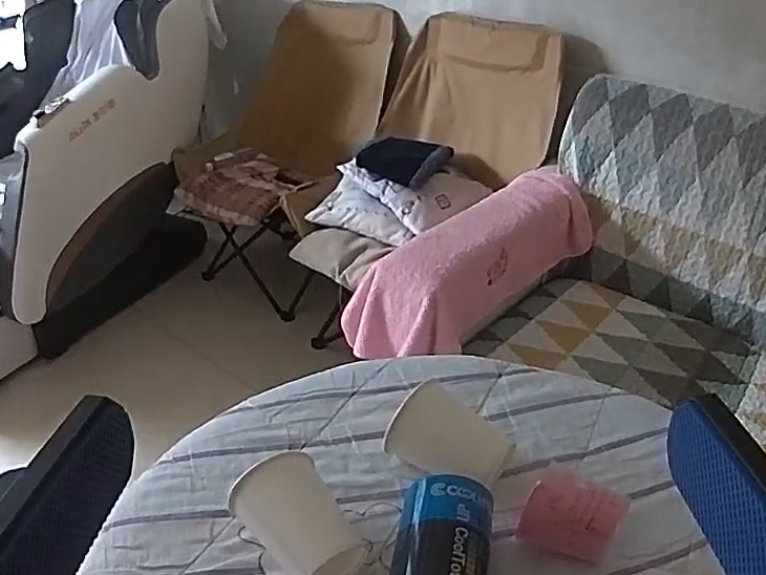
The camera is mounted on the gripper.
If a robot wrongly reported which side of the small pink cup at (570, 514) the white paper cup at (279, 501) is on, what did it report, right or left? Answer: Right.
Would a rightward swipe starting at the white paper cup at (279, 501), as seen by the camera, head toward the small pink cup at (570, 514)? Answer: Yes.
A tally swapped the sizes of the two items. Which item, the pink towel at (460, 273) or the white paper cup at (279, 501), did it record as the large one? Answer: The white paper cup.
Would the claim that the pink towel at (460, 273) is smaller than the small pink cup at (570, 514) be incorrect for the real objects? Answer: Yes.
